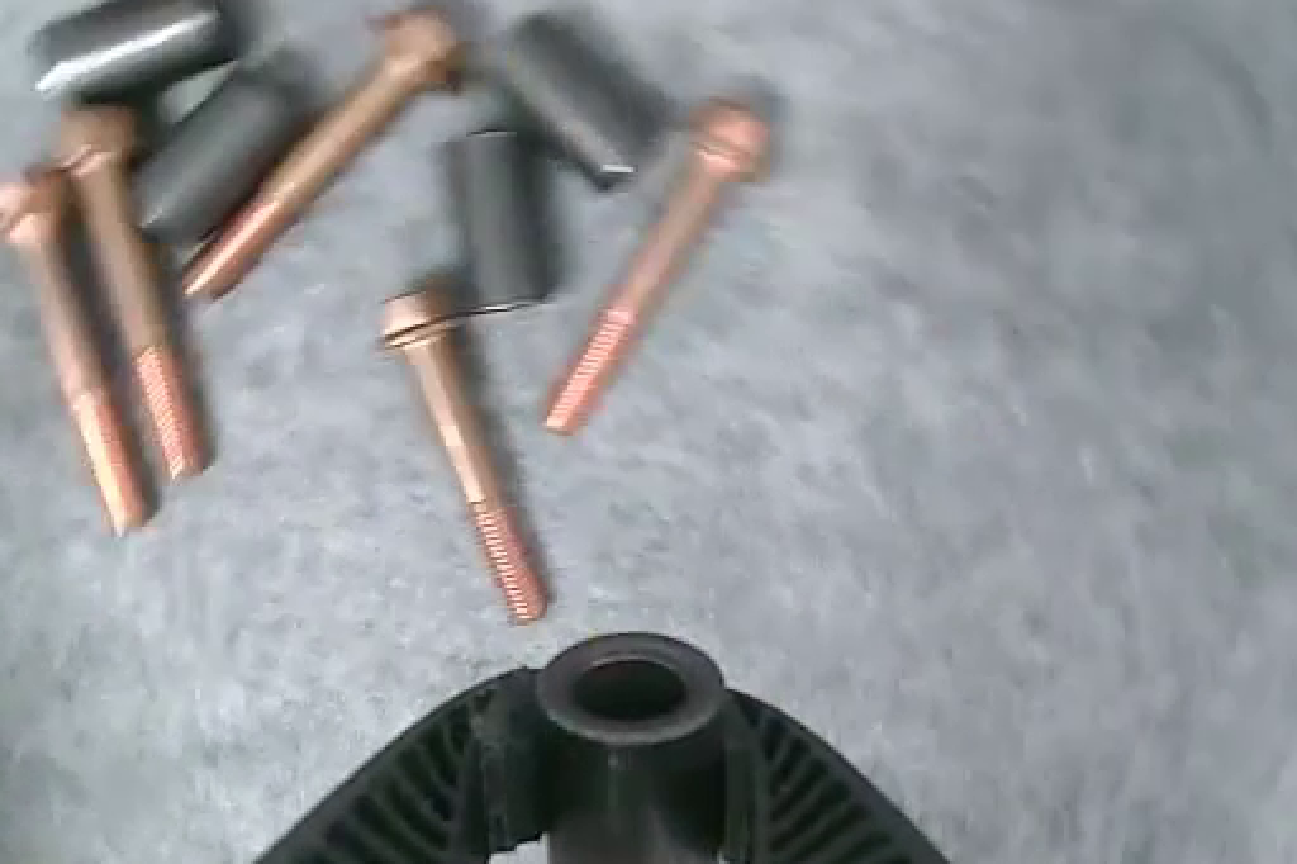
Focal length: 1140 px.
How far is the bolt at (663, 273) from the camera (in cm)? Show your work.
Real size ≈ 6.3 cm
Edge pixels: (607, 384), (747, 108)
Size in the image = √((747 - 607)² + (384 - 108)²) = 309 px
Distance from the camera = focal length × real size / size in the image = 1140 × 6.3 / 309 = 23.2 cm
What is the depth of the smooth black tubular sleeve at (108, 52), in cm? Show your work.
Real size ≈ 4.1 cm
Edge pixels: (36, 80), (228, 8)
Size in the image = √((228 - 36)² + (80 - 8)²) = 205 px
Distance from the camera = focal length × real size / size in the image = 1140 × 4.1 / 205 = 22.8 cm
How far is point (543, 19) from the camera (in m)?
0.225
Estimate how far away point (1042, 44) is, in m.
0.236
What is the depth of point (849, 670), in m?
0.262
